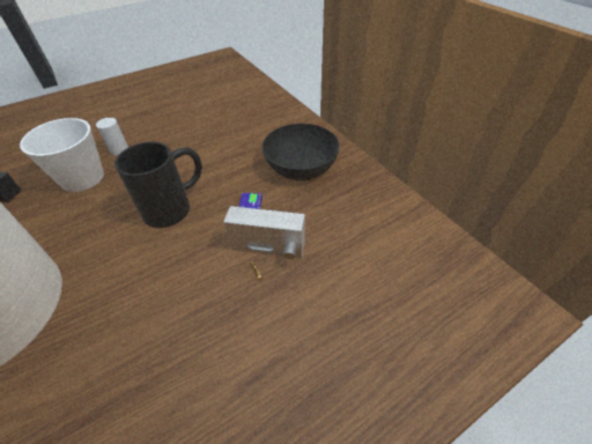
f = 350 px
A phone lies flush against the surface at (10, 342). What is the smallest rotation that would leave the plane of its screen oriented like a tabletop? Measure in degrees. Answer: 89
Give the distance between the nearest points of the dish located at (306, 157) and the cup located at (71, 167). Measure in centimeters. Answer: 24
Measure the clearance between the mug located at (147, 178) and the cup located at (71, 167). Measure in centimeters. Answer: 9
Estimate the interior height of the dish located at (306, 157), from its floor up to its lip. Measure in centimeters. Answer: 3
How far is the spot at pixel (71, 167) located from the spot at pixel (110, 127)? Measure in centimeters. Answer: 10
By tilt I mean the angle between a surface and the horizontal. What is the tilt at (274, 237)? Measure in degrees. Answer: 89
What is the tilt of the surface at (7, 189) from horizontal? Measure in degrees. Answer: 90
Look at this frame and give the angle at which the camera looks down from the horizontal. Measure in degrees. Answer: 48
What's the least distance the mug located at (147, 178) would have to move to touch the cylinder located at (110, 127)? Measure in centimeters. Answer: 14
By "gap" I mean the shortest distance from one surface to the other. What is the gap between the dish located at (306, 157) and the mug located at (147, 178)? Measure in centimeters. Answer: 9
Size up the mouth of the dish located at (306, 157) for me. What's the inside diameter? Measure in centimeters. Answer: 11
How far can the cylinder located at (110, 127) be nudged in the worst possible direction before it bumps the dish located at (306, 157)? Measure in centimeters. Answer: 24
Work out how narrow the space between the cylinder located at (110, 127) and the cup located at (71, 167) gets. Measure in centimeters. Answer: 2
